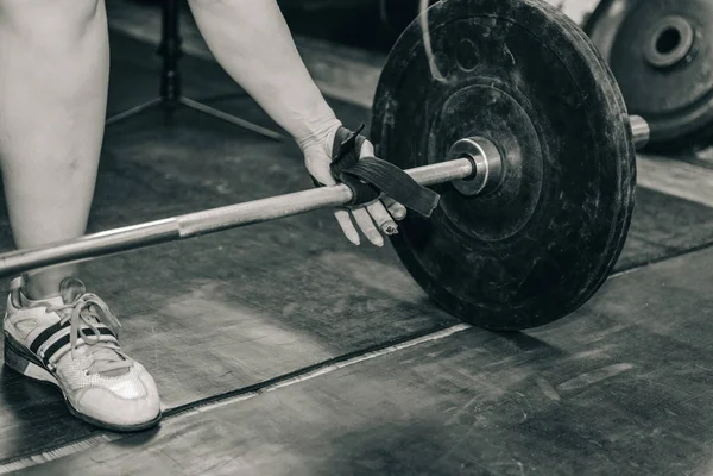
I'd like the distance from the camera to the black lifting strap. Use centimeters. -> 207
What's the camera's distance to the spot at pixel (x=402, y=188)? Use centimeters. -> 207
Looking at this photo, what's the depth of the spot at pixel (x=349, y=285)? Use centimeters. -> 251
the camera and the spot at pixel (x=106, y=369) more than 90 centimetres apart? -> Yep.
Can you tell how far the spot at pixel (x=496, y=306) is from the camera? Use centimeters. -> 226
what's the real distance the spot at pixel (x=349, y=285) to the black lifting strap at (x=376, y=176)
Use centimeters. -> 47
